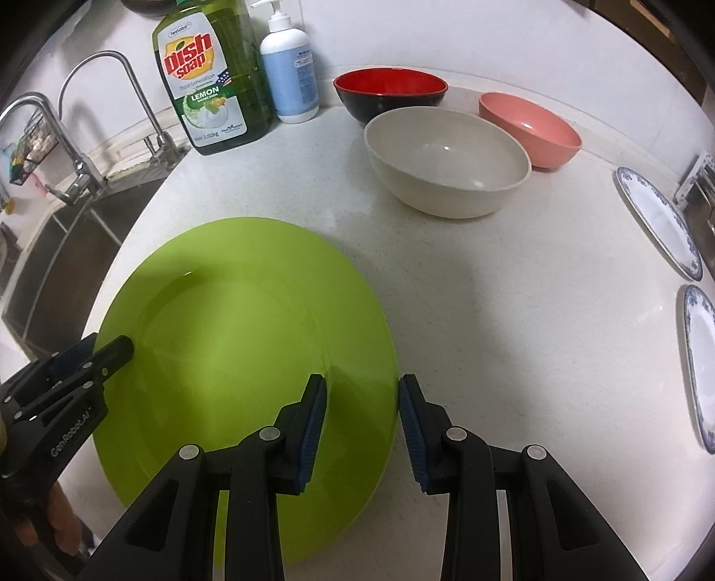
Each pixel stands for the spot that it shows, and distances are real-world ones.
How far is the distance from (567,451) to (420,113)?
28.2 centimetres

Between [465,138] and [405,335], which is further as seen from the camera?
[465,138]

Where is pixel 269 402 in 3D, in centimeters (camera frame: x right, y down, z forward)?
(-4.8, 5.0, 13.2)

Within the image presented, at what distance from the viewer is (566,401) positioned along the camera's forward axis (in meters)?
0.13

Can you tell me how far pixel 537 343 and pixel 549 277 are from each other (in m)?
0.06

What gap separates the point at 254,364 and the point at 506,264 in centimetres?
17.8

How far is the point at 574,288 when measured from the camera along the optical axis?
165 mm

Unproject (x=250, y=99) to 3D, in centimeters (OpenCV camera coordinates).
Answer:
(-12.7, -23.8, 22.9)

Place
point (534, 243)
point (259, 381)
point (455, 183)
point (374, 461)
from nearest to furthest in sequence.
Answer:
point (374, 461)
point (259, 381)
point (534, 243)
point (455, 183)

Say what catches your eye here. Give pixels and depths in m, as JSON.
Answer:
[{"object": "large round lime-green plate", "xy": [241, 339], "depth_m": 0.149}, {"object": "white speckled counter", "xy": [513, 313], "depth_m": 0.160}]

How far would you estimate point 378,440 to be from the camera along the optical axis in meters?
0.11

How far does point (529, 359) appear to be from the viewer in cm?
14.5

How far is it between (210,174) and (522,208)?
327 mm

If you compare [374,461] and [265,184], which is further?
[265,184]

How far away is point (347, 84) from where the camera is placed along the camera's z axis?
0.766 feet

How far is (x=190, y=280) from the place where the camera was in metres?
0.16

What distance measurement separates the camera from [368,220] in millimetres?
200

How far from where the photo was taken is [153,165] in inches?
12.74
